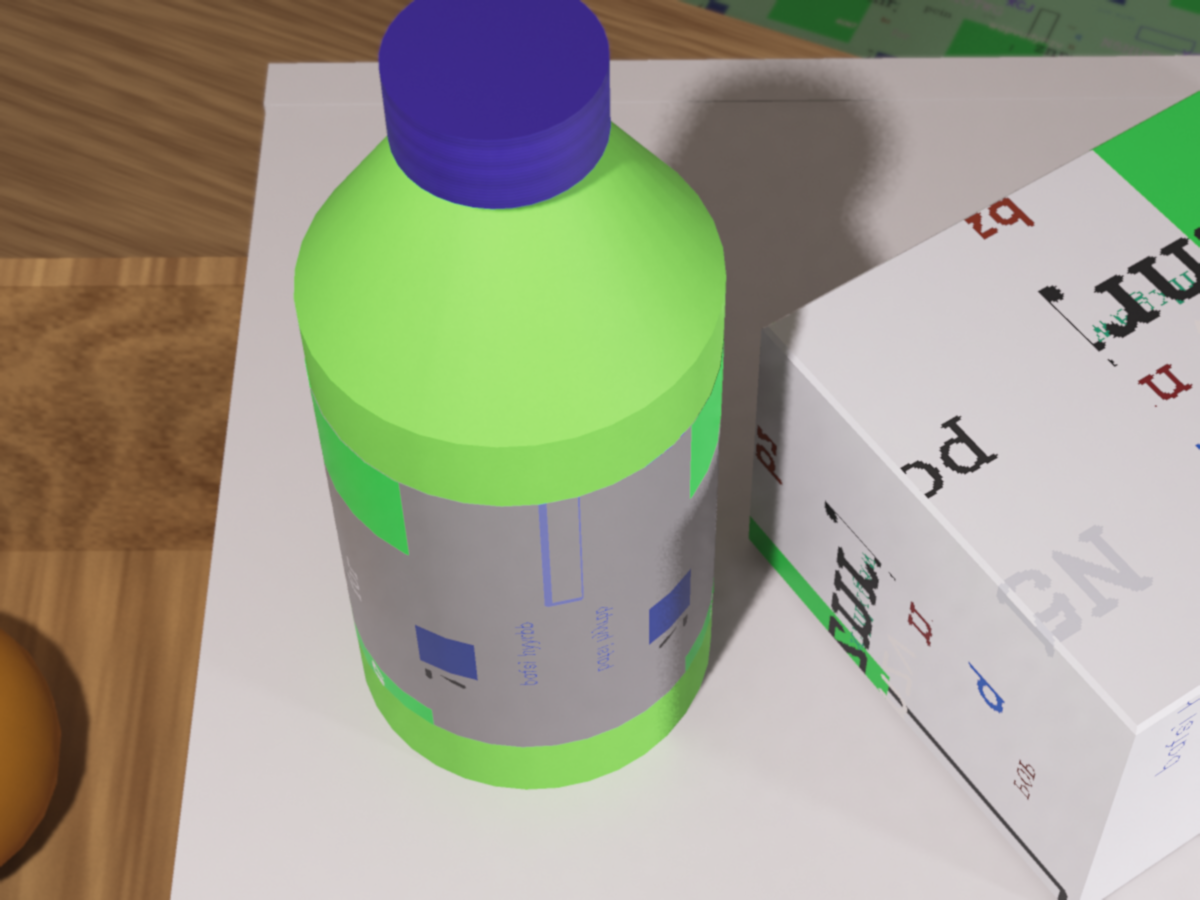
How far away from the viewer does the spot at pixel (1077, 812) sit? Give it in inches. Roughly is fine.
Roughly 14 in.

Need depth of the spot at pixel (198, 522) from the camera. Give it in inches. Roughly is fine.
About 23 in.

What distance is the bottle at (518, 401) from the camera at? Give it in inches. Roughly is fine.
It's about 13 in away.

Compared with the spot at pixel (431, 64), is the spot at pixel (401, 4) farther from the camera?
Yes

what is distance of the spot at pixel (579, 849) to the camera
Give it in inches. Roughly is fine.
I'd say 16 in.

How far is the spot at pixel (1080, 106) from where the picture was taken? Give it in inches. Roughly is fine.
19 in or so.

